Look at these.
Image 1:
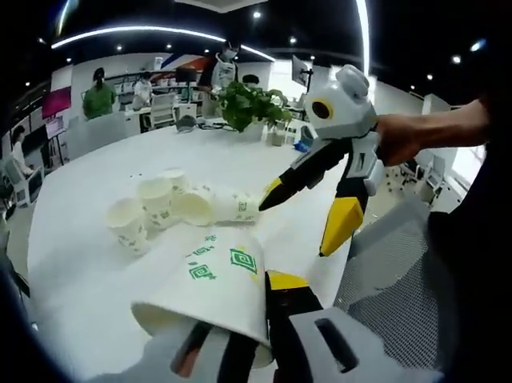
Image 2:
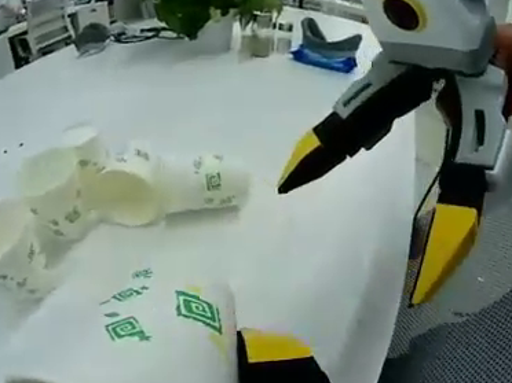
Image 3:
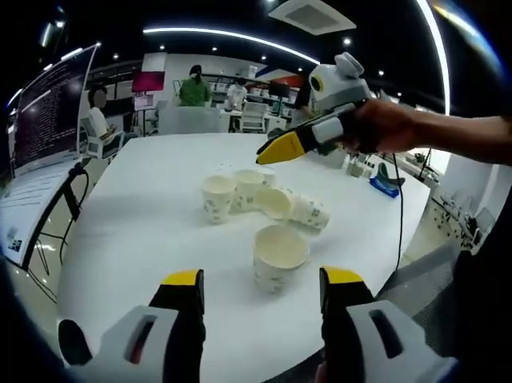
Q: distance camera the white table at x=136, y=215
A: 31.7 cm.
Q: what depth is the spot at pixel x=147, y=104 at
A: 199.5 cm.
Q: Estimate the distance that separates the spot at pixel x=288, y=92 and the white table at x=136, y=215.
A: 431.7 cm.
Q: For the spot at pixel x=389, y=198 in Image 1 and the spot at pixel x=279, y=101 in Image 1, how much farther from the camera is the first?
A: 162.2 cm.
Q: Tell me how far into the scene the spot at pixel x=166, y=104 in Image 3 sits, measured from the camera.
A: 334.5 cm.
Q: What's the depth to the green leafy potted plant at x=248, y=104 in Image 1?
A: 69.3 cm.
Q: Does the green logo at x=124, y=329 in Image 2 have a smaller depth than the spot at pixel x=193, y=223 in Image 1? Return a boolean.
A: True
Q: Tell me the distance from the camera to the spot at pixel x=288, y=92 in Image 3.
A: 367.4 cm.
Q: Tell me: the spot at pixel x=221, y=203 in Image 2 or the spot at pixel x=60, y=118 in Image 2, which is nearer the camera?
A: The spot at pixel x=221, y=203 in Image 2.
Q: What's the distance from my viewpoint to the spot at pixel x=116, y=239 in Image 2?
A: 28.1 cm.
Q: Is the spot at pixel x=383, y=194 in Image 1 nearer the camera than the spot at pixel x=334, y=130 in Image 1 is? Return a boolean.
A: False
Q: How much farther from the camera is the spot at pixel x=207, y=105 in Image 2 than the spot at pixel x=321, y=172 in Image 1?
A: 29.0 cm.
